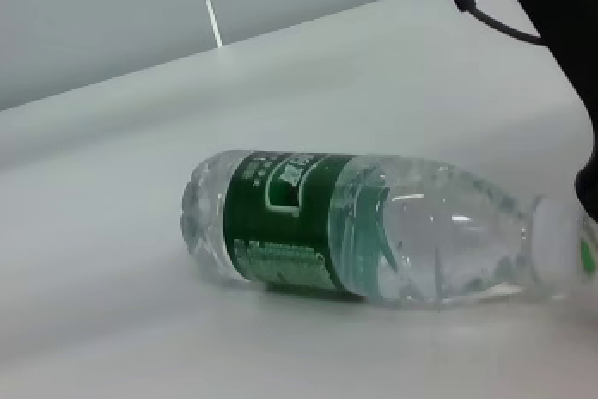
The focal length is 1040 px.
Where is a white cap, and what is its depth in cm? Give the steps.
Pixel: (566, 245)
Edge pixels: (565, 200), (565, 289)
Span in pixels = 289 - 200 = 89 px
Actual span: about 3.3 cm
Distance = focal length * actual span / span in pixels = 1040 * 3.3 / 89 = 38.6 cm
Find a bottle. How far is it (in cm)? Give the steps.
Pixel: (389, 229)
Edge pixels: (183, 223), (597, 238)
Span in pixels = sqrt((597 - 183)^2 + (238 - 223)^2) = 414 px
Actual span: about 18.0 cm
Distance = focal length * actual span / span in pixels = 1040 * 18.0 / 414 = 45.2 cm
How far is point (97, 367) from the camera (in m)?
0.450
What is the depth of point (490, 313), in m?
0.416
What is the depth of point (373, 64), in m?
0.731
